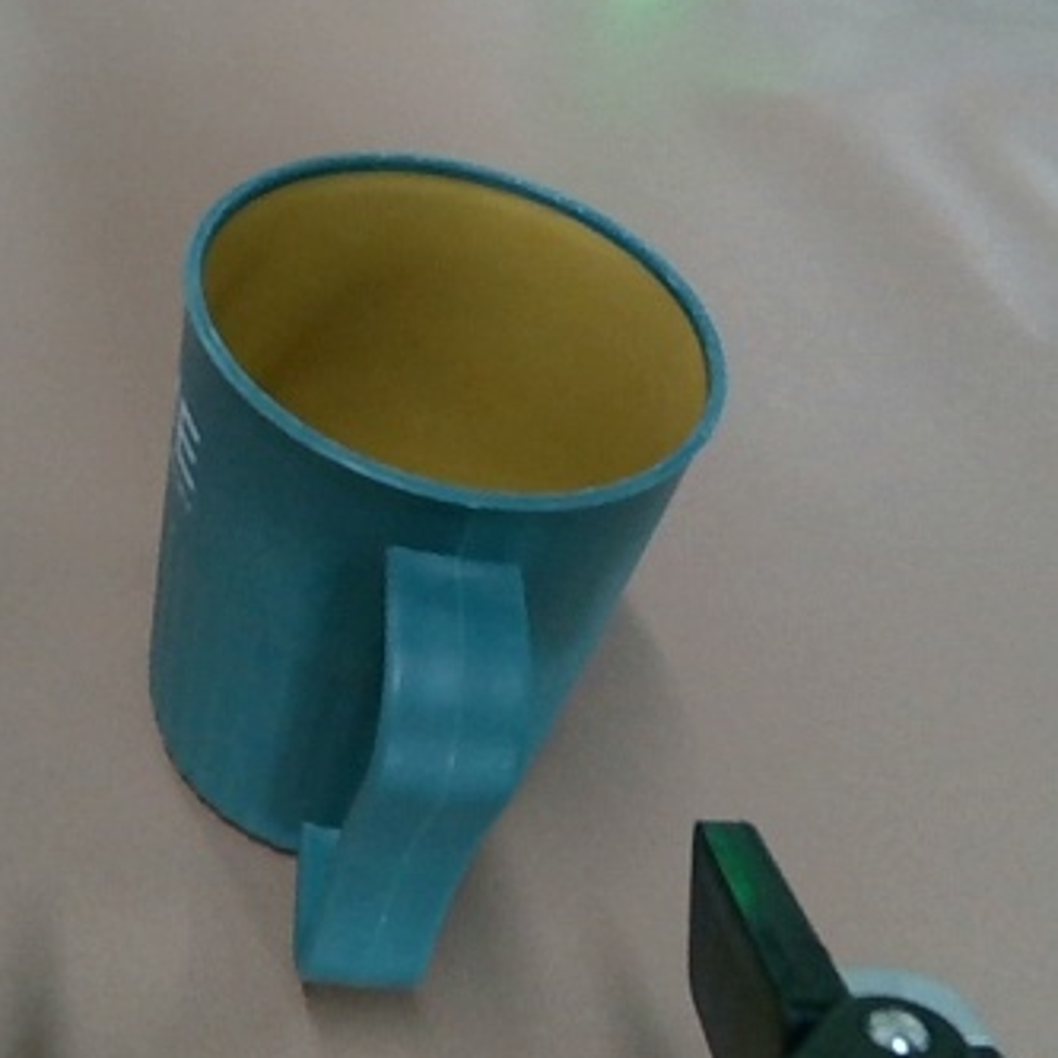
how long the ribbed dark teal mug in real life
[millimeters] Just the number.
117
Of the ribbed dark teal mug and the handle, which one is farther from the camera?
ribbed dark teal mug
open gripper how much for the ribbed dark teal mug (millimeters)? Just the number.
71
